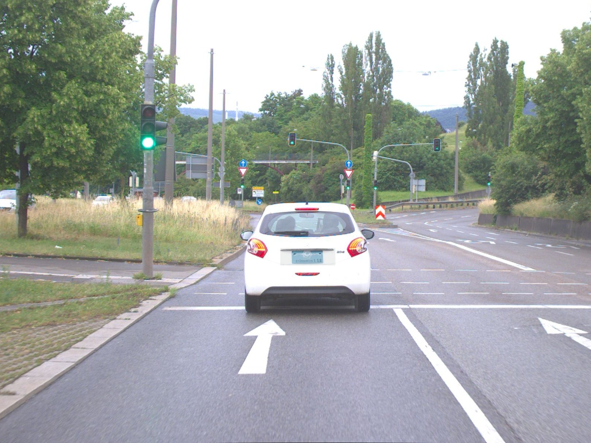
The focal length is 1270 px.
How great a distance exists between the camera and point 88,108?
102ft

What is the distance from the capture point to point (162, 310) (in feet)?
55.8

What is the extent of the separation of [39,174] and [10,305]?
1710 centimetres

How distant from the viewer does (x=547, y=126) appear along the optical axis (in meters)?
60.9

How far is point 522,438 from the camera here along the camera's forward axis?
8.04 m

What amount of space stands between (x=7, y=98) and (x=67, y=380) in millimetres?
20930

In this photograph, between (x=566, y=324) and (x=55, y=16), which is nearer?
(x=566, y=324)

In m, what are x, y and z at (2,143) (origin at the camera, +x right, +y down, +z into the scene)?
(-7.16, -1.89, 31.05)

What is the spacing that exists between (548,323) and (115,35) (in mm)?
20863

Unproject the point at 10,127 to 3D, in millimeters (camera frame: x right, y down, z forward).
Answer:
(-6953, -2283, 31008)

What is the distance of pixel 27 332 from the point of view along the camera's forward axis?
13850mm

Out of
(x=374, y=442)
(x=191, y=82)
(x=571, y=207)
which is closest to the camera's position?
(x=374, y=442)

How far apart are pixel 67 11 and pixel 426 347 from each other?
20.8 m

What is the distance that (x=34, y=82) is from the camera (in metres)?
31.1

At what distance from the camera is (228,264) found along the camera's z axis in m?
26.8

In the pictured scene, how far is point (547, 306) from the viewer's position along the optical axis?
17.3m

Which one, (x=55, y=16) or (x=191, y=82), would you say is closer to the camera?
(x=55, y=16)

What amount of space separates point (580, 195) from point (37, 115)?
37773mm

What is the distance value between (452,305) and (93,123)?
48.9 ft

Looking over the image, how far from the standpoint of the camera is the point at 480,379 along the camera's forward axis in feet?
34.3

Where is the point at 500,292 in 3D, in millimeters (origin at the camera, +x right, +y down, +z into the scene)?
(3191, 1103, 19650)

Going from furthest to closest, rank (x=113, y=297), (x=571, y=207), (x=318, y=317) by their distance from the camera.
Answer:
(x=571, y=207) → (x=113, y=297) → (x=318, y=317)
